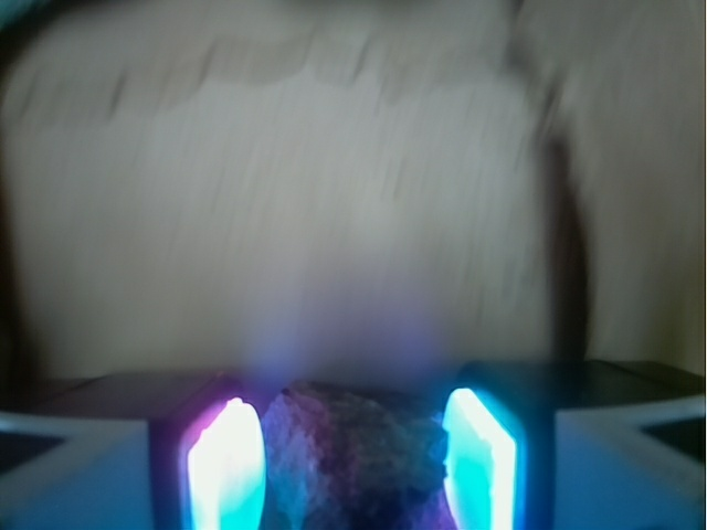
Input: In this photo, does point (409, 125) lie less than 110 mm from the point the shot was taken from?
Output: yes
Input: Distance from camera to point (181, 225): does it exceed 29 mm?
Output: yes
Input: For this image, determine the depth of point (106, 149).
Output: Estimated at 72 mm.
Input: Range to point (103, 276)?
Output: Point (103, 276) sits about 71 mm away.
